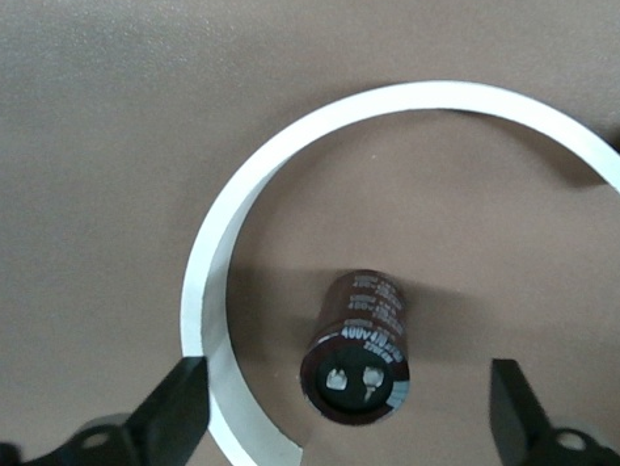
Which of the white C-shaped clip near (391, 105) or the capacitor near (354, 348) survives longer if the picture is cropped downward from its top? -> the capacitor
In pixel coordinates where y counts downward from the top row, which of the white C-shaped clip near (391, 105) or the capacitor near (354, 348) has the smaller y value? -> the white C-shaped clip
